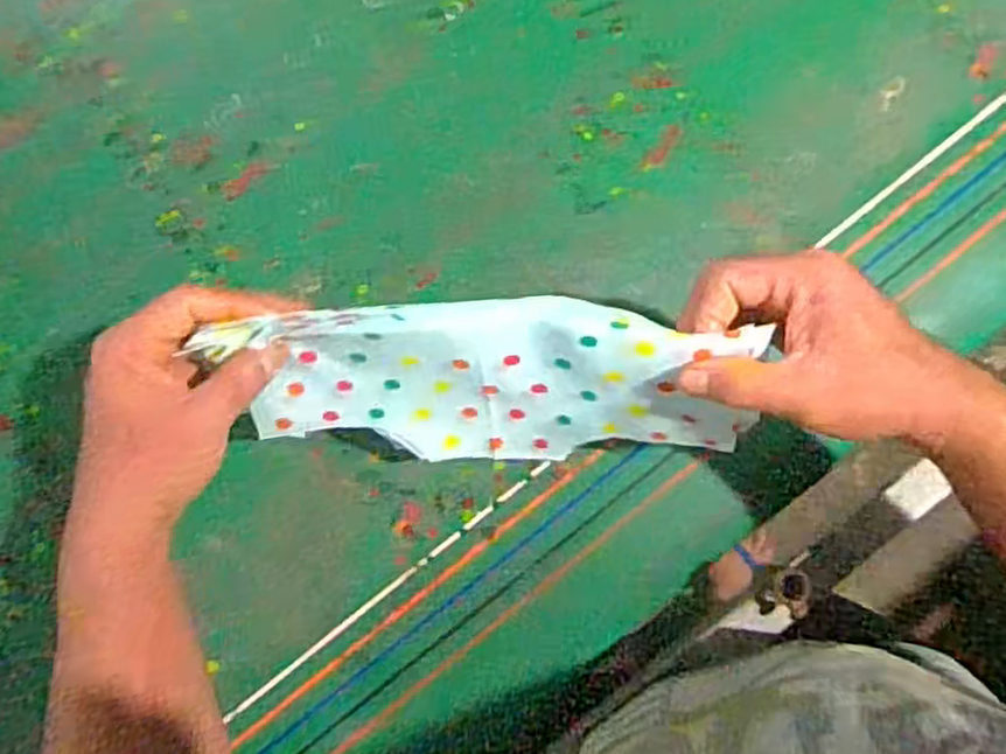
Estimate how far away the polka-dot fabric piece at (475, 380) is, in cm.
48.8
